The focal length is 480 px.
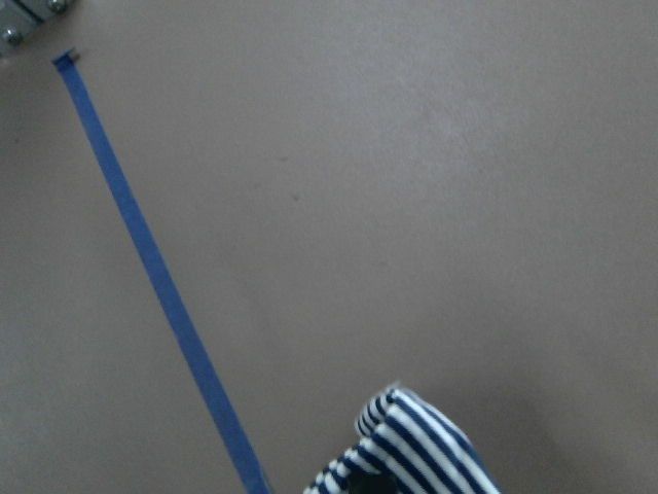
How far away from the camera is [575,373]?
17.2 centimetres

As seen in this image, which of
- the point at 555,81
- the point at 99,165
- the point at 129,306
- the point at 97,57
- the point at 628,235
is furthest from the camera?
the point at 97,57

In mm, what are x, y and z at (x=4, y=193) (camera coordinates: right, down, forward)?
(-180, -28, 262)

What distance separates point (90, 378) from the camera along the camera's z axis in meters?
0.219

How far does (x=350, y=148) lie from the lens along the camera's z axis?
0.712 ft

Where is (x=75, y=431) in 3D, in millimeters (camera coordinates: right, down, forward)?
(-115, 84, 214)

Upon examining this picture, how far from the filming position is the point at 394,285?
0.196 m

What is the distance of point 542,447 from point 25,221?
0.266m

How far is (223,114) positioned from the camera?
0.239 metres

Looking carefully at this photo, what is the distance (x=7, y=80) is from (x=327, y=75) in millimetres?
202

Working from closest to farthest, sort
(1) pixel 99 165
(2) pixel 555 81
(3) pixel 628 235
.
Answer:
(3) pixel 628 235
(2) pixel 555 81
(1) pixel 99 165

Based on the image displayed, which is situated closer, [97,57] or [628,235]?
[628,235]

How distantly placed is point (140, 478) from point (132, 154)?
0.154m

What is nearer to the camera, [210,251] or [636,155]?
[636,155]

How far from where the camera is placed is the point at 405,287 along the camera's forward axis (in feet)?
0.639

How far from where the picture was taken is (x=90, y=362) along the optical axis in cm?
22.1

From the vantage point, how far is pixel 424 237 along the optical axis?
198mm

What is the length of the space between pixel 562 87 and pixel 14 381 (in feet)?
0.933

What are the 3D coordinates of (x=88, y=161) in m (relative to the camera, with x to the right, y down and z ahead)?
(-0.129, -0.045, 0.253)

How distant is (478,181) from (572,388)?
8.7 centimetres

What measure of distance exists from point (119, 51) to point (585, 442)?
11.54 inches

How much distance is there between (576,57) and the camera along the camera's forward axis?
201 mm

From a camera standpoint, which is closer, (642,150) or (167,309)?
(642,150)
